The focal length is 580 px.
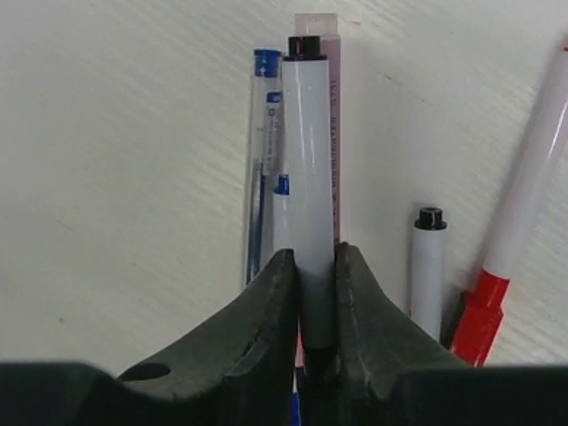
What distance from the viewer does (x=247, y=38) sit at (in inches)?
6.78

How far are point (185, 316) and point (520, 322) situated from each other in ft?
0.361

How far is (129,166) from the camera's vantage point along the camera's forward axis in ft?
0.635

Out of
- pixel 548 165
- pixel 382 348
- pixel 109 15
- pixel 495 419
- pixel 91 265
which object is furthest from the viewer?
pixel 91 265

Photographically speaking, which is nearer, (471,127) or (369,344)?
(369,344)

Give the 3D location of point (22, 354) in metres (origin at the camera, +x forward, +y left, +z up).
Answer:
(0.226, 0.096, -0.052)

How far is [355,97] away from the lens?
0.168 m

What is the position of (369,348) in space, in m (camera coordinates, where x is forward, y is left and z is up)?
(0.082, -0.012, -0.019)

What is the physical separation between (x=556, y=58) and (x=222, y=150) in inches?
4.03

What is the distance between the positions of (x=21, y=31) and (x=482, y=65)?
0.474ft

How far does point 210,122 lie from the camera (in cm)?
18.2

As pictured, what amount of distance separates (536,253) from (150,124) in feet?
0.413

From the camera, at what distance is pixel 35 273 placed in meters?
0.215

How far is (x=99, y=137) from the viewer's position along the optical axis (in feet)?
0.636

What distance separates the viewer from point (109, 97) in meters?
0.189

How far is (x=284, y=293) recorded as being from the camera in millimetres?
112

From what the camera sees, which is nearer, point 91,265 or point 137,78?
point 137,78

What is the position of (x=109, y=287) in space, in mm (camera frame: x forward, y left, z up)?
(209, 60, -25)

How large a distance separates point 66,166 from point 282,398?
128 millimetres

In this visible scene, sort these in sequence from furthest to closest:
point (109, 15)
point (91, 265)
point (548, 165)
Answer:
point (91, 265) > point (109, 15) > point (548, 165)

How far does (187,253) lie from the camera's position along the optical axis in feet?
0.646

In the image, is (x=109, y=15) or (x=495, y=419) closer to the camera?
(x=495, y=419)

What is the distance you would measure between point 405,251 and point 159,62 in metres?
0.096
